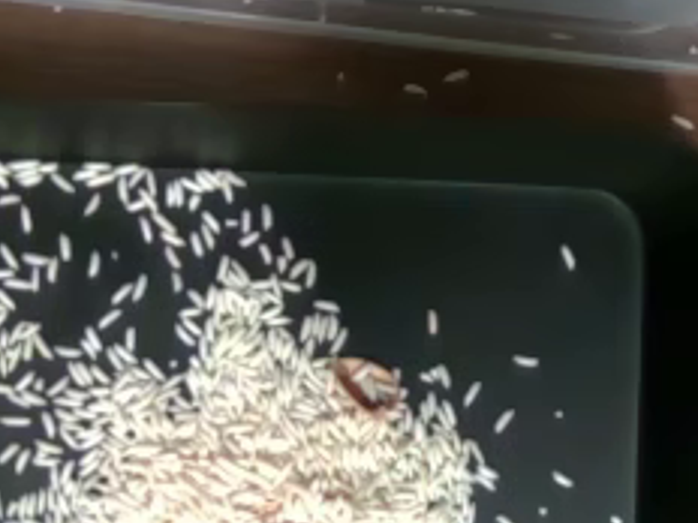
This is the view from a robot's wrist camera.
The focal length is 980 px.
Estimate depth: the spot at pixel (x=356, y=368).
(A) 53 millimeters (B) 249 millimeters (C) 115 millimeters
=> B
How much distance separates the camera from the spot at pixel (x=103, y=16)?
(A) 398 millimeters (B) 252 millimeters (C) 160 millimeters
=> B
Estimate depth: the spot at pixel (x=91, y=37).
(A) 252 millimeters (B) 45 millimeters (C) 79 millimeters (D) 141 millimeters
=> A
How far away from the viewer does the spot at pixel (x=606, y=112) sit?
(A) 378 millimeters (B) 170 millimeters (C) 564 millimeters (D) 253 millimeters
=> D
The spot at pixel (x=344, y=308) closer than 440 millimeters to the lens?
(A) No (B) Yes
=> B
